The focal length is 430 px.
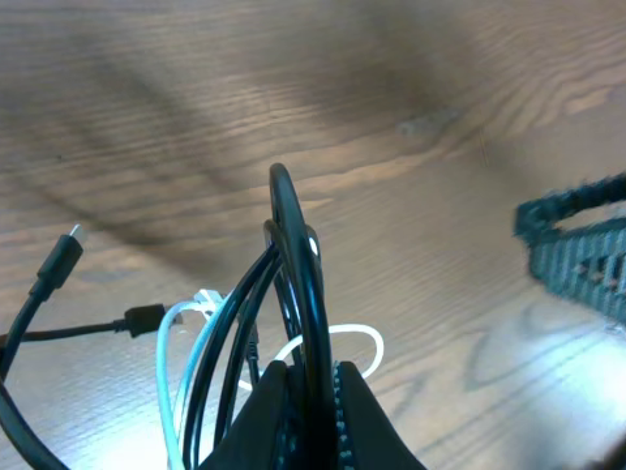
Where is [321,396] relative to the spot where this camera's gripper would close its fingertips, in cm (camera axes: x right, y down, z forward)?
(0.2, -0.3, -1.5)

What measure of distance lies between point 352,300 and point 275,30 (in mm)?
252

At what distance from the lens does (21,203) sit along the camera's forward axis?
0.922 ft

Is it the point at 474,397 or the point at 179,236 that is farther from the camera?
the point at 474,397

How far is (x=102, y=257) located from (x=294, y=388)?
0.847 feet

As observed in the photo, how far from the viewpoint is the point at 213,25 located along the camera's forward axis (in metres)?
0.36

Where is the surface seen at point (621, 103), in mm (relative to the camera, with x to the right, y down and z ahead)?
(444, -188, 602)

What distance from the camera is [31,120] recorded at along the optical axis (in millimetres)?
291

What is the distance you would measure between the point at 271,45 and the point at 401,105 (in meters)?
0.14

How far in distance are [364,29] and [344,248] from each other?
225 mm

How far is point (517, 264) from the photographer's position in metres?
0.47

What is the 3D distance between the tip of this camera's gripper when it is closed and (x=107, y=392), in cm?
24.7

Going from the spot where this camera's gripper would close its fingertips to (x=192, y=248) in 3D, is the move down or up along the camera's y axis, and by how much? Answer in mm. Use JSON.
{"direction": "up", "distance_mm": 23}

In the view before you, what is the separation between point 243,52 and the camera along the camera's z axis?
365mm

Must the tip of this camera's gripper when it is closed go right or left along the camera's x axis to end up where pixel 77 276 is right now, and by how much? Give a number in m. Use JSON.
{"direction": "left", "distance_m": 0.161}

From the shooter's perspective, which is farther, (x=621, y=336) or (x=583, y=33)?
(x=583, y=33)

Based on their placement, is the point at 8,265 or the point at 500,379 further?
the point at 500,379

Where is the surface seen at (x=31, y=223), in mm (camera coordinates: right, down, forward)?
(-188, -7, 282)

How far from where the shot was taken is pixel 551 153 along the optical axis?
0.52 meters

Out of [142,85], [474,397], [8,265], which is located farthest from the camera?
[474,397]

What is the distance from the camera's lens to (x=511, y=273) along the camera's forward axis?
1.508ft

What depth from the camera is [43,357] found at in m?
0.27

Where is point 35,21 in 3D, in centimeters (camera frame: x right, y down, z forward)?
(-19.8, -15.2, 30.0)

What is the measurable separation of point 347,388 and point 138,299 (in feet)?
0.85

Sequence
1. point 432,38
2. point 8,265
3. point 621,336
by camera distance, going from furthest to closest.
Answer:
point 621,336, point 432,38, point 8,265

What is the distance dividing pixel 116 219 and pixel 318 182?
16.8cm

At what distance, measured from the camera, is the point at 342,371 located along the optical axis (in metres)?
0.09
